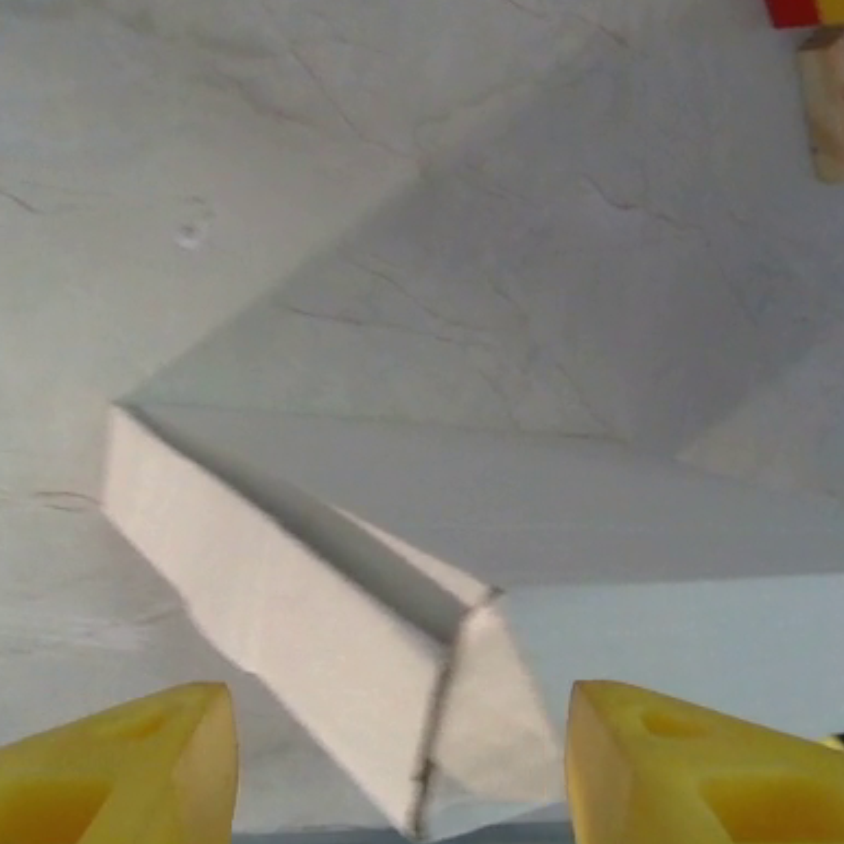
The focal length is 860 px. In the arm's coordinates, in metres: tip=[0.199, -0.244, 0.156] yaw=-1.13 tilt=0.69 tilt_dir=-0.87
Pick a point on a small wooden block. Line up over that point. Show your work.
Small wooden block: pixel (840, 103)
Spot straight below the gripper: (19, 426)
Error right in the image ≈ 0.314 m
Error up in the image ≈ 0.077 m
Image right, in the arm's axes = (cos(yaw), sin(yaw)) = (cos(-1.13), sin(-1.13)) = (0.427, -0.904)
Image up, in the arm's axes = (-sin(yaw), cos(yaw)) = (0.904, 0.427)
Move = error right × image right + error up × image up = 0.314 × (0.427, -0.904) + 0.077 × (0.904, 0.427) = (0.204, -0.251) m
Goal = tip + move = (0.199, -0.244) + (0.204, -0.251) = (0.403, -0.495) m
Distance to move = √(0.204² + (-0.251)²) = 0.323 m
Lined up already (within 0.02 m)? 0.323 ≥ 0.02, so no
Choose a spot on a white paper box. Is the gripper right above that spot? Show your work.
White paper box: pixel (418, 584)
Spot straight below the gripper: (19, 426)
Error right in the image ≈ 0.021 m
Error up in the image ≈ 0.001 m
Image right, in the arm's axes = (cos(yaw), sin(yaw)) = (cos(-1.13), sin(-1.13)) = (0.427, -0.904)
Image up, in the arm's axes = (-sin(yaw), cos(yaw)) = (0.904, 0.427)
Move = error right × image right + error up × image up = 0.021 × (0.427, -0.904) + 0.001 × (0.904, 0.427) = (0.010, -0.019) m
Goal = tip + move = (0.199, -0.244) + (0.010, -0.019) = (0.209, -0.263) m
Distance to move = √(0.010² + (-0.019)²) = 0.021 m
Lined up (within 0.02 m)? 0.021 ≥ 0.02, so no
